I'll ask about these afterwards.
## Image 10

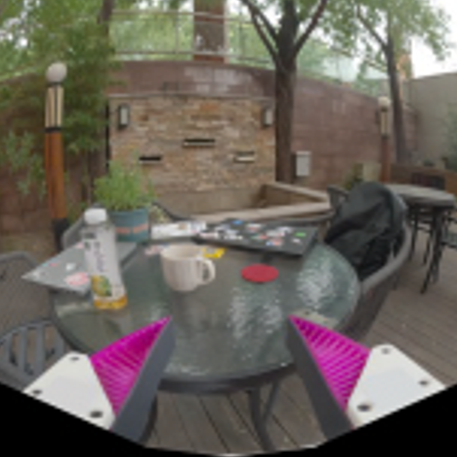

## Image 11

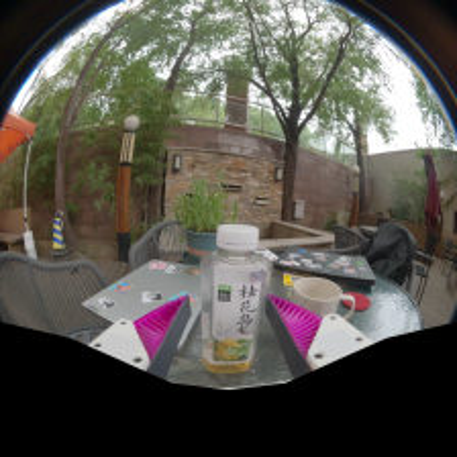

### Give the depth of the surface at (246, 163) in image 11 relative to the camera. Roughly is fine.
about 11 ft

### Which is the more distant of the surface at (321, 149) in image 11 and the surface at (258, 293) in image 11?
the surface at (321, 149) in image 11

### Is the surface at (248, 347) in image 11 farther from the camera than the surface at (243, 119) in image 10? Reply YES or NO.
NO

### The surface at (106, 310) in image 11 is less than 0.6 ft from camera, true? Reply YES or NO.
NO

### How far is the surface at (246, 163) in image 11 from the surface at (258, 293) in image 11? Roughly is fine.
about 11 ft

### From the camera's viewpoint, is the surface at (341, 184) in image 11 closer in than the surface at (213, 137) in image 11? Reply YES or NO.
NO

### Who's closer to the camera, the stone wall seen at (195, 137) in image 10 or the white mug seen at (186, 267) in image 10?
the white mug

